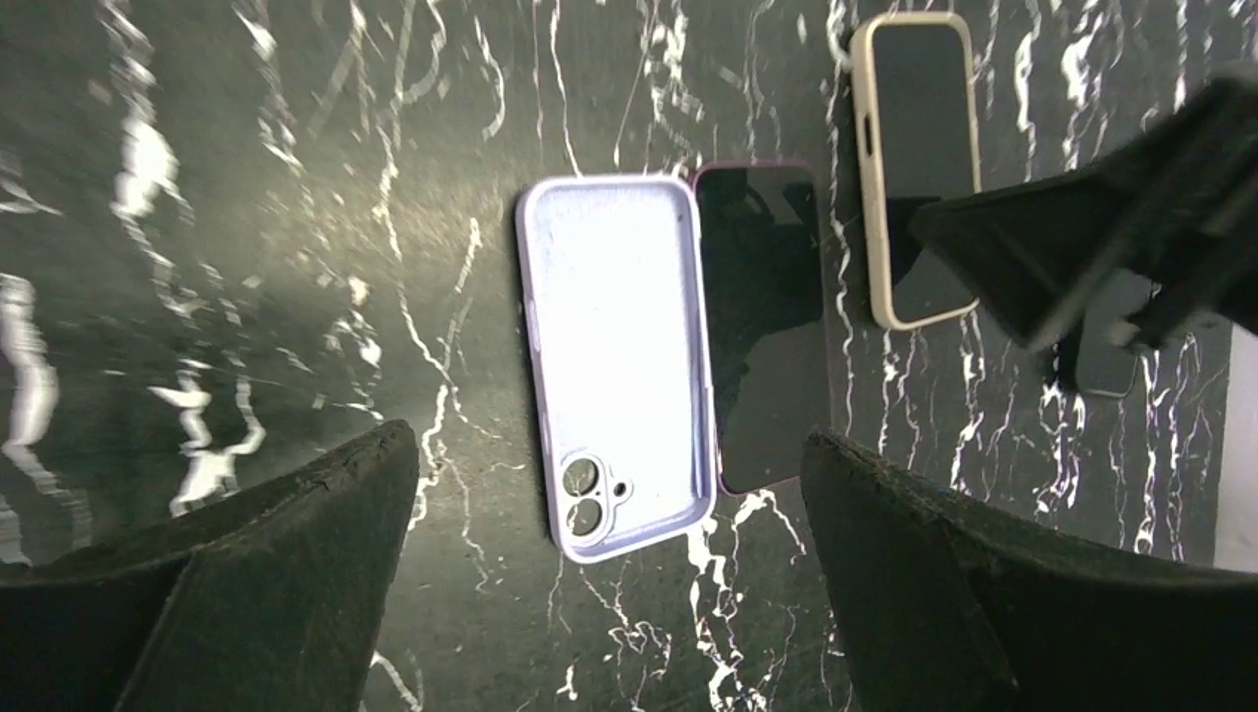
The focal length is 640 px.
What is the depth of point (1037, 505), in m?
0.42
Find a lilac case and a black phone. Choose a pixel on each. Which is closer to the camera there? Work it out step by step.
Lilac case: pixel (608, 226), depth ~ 25.5 cm
Black phone: pixel (1098, 364), depth ~ 41.2 cm
Compare the depths: 25.5 < 41.2
Closer to the camera: lilac case
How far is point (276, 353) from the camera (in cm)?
21.0
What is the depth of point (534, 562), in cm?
25.9
